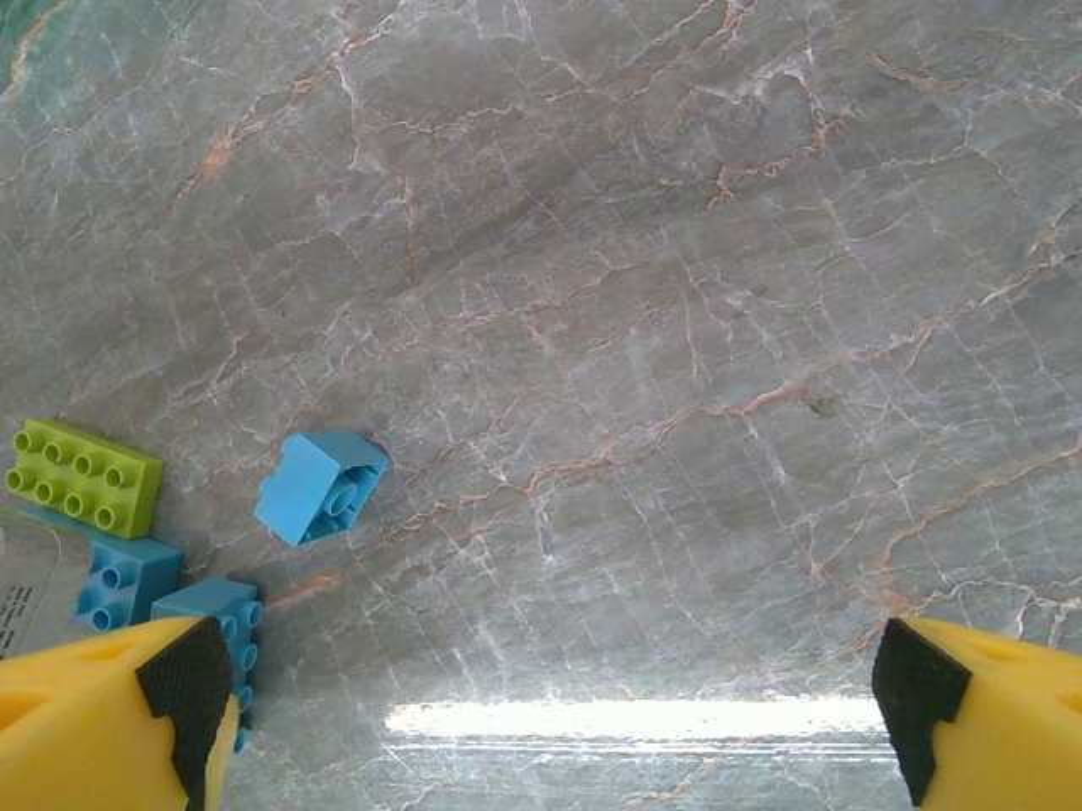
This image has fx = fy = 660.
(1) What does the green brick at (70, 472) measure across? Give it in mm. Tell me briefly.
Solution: Approximately 32 mm.
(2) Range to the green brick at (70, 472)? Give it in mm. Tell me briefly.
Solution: 261 mm or so.
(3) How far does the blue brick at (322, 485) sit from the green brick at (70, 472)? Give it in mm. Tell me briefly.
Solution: Just about 132 mm.
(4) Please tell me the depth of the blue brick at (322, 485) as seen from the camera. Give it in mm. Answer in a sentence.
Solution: Its depth is about 207 mm.
